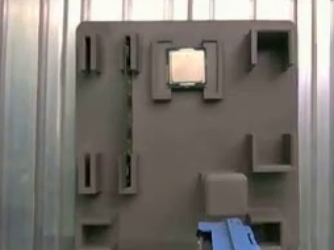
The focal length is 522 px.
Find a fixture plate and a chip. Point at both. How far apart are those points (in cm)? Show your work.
Fixture plate: at (187, 137), depth ≈ 48.1 cm
Chip: at (187, 64), depth ≈ 47.2 cm
Gap across the image ≈ 6.6 cm
Depth gap = 48.1 - 47.2 = 0.9 cm
Distance = sqrt(gap across the image^2 + depth gap^2) = sqrt(6.6^2 + 0.9^2) = 6.7 cm
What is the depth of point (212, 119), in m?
0.482
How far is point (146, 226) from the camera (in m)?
0.478
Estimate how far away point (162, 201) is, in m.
0.479
